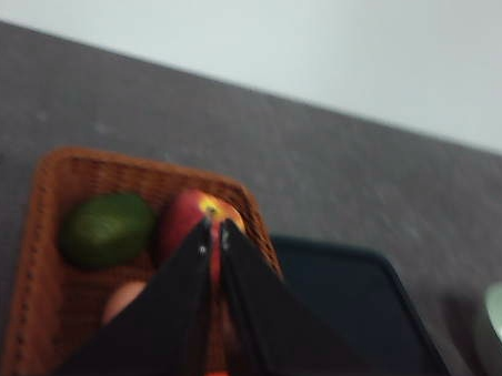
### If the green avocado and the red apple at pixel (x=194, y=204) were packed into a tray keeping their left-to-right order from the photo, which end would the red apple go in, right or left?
right

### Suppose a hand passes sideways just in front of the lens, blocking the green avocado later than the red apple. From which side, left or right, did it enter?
right

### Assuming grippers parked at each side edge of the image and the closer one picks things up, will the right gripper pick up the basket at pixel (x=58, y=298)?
no

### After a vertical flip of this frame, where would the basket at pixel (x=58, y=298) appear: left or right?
left

